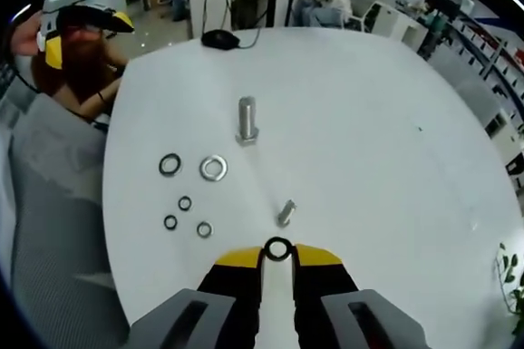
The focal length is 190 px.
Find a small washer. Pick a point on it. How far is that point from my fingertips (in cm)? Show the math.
Where the fingertips would meet: at (274, 249), depth ≈ 12.5 cm
Small washer: at (214, 159), depth ≈ 24.6 cm
Ahead = object depth − fingertip depth = 24.6 − 12.5 = 12.1 cm
Right of the fingertips ≈ -7.5 cm
Down from the fingertips ≈ -6.5 cm
Total distance = √(ahead² + right² + down²) = √(12.1² + (-7.5)² + (-6.5)²) = 15.6 cm
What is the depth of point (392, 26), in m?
1.74
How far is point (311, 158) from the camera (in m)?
0.26
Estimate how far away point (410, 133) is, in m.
0.31
